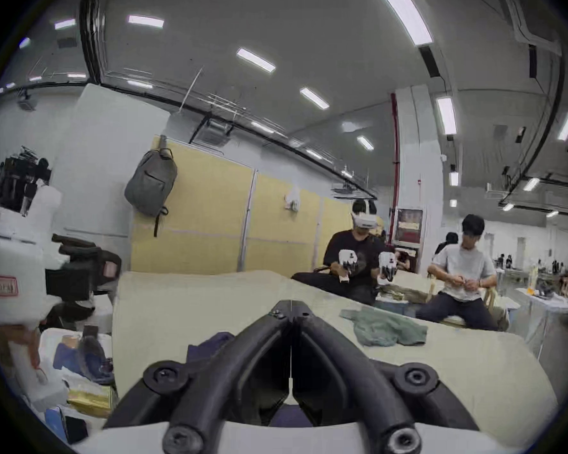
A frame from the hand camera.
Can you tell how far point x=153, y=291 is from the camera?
Approximately 28.4 in.
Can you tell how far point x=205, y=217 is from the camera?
Approximately 55.3 in.
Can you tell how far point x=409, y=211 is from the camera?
Approximately 125.9 in.
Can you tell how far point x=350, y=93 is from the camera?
Approximately 174.9 in.
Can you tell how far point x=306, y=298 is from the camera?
Approximately 41.1 in.
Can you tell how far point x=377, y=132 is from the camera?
Approximately 232.9 in.
